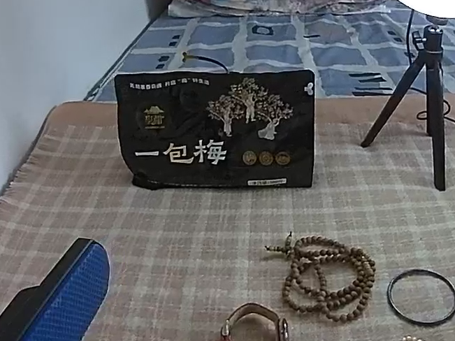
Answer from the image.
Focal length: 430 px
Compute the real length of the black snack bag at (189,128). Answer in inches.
9.2 inches end to end.
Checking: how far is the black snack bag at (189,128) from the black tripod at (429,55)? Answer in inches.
12.1 inches or so.
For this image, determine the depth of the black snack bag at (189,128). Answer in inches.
About 19.7 inches from the camera.
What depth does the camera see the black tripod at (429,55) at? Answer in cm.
Roughly 51.1 centimeters from the viewpoint.
